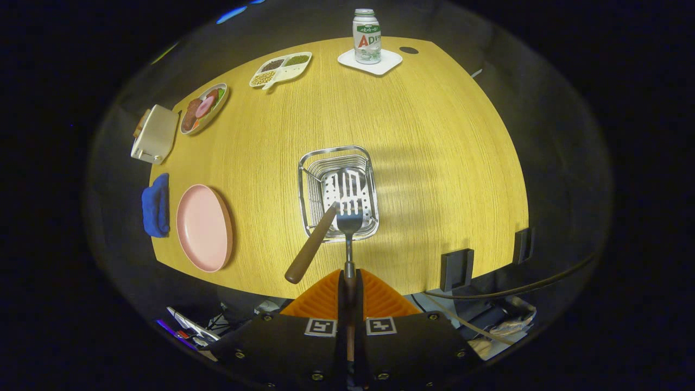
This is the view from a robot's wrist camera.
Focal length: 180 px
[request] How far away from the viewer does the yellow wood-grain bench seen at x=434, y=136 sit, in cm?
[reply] 27.1cm
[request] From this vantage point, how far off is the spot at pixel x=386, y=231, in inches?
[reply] 10.4in
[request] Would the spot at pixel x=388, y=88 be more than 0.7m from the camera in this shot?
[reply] no
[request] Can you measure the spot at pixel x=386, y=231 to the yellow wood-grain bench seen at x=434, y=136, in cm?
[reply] 21.1cm
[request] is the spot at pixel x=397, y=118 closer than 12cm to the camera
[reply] no
